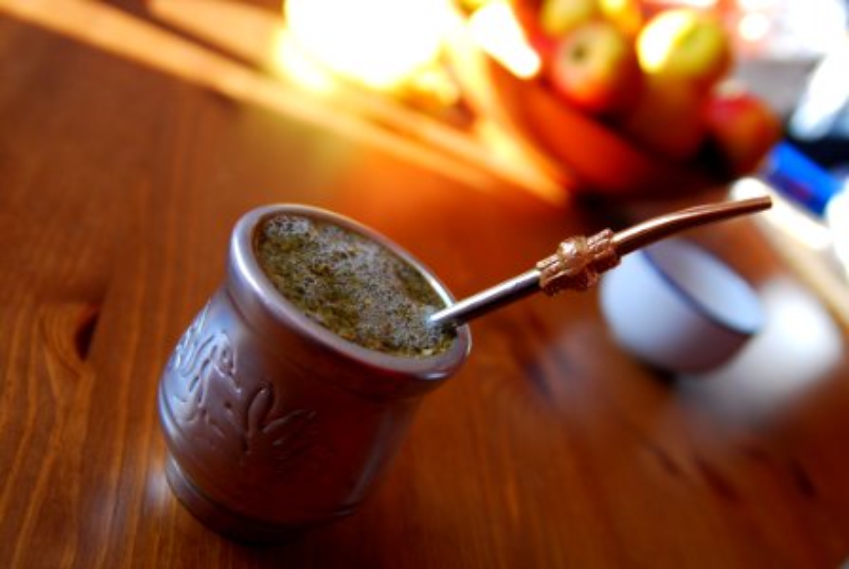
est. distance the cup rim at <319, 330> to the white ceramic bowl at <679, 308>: 0.263 metres
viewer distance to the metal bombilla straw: 0.409 metres
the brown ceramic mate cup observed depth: 0.386 metres
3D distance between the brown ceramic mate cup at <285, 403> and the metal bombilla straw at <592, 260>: 0.114 metres
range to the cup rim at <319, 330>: 0.376 metres
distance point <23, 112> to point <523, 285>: 0.270 metres
